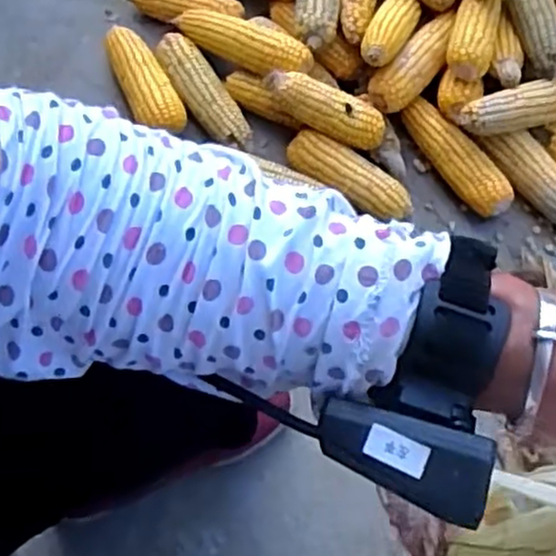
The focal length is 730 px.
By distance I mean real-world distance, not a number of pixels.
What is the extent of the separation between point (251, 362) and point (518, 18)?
2.174 ft

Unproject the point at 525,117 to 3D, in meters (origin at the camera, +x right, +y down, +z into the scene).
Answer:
(0.279, -0.181, 0.790)

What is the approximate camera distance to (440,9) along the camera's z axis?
2.807 feet

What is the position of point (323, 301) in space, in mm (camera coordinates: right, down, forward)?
(18, 8, 283)

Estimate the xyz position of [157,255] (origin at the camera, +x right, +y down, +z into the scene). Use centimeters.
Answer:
(-4.6, -0.9, 28.1)

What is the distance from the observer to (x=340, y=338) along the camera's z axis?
0.939 feet

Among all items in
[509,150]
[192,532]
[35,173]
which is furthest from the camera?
[509,150]

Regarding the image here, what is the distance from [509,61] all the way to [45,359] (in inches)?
26.74

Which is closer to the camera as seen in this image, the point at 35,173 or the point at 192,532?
the point at 35,173

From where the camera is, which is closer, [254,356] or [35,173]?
[35,173]

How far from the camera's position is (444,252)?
293mm

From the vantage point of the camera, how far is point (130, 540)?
69.1 centimetres

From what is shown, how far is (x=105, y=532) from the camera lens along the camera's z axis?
0.691m

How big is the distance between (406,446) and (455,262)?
75 millimetres

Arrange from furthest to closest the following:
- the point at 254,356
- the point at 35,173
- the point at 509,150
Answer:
the point at 509,150
the point at 254,356
the point at 35,173

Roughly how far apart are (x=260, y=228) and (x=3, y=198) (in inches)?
3.68

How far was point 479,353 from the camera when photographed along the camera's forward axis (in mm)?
282

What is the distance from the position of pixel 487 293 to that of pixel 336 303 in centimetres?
6.1

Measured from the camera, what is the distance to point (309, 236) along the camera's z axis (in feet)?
0.938

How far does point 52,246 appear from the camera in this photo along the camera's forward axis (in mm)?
276

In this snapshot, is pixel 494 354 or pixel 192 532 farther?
pixel 192 532

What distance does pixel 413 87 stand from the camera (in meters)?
0.821

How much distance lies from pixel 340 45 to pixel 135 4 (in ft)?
0.933
